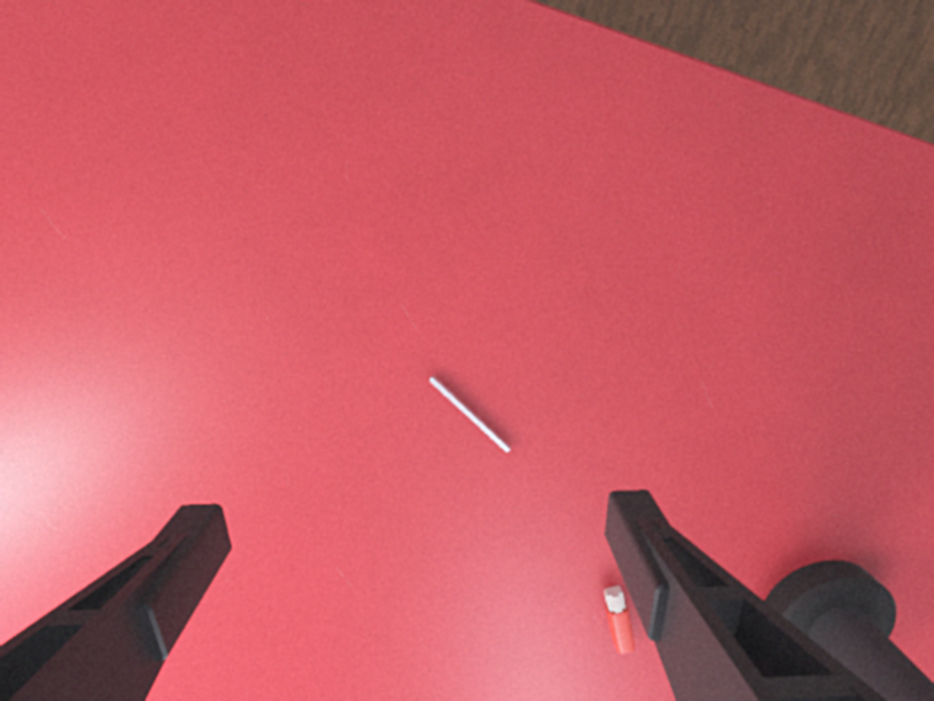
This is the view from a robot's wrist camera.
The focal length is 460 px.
Q1. Fingertips to the driver bit located at (469, 414), what's the distance?
a. 10.5 centimeters b. 18.1 centimeters
A1. b

Q2. Fingertips to the plug located at (619, 619), what's the distance?
a. 19.3 centimeters b. 30.1 centimeters c. 12.4 centimeters
A2. b

Q3. Fingertips to pixel (171, 94), what's the distance?
a. 9.7 centimeters b. 25.0 centimeters c. 15.6 centimeters d. 6.0 centimeters
A3. b

